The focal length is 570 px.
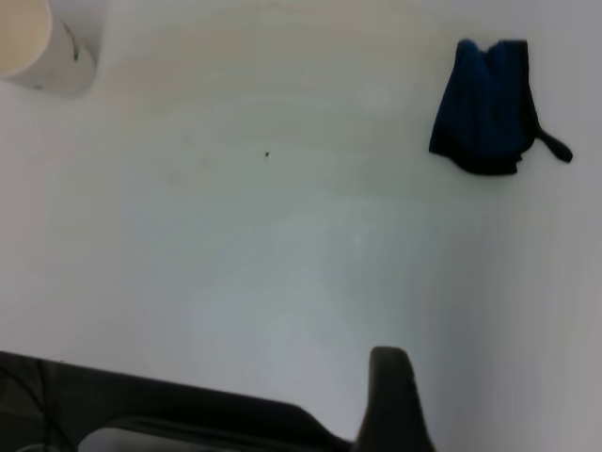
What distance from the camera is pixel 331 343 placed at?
0.547 metres

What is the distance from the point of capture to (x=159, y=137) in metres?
0.580

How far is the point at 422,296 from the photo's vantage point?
1.780ft

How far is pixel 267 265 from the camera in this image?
22.01 inches

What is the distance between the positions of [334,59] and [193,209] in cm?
20.4

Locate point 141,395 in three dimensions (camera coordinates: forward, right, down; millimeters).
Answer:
(561, -150, 160)

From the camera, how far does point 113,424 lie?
21.91 inches

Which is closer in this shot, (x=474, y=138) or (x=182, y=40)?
(x=474, y=138)

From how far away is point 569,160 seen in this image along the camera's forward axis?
54.1cm

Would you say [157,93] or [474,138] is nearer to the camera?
[474,138]

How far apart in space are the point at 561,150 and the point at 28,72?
0.478 meters

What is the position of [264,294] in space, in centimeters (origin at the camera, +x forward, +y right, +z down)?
(55.7, -3.0, 6.2)

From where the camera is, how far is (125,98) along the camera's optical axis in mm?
586

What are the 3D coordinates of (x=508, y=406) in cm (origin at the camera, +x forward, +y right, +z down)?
(52.8, 19.4, 16.0)

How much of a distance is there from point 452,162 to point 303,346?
227mm

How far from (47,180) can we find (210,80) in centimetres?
19.4

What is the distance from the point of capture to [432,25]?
564mm

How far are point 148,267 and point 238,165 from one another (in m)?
0.136

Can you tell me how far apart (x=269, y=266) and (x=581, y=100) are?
335 millimetres

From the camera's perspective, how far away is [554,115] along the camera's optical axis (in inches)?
21.48
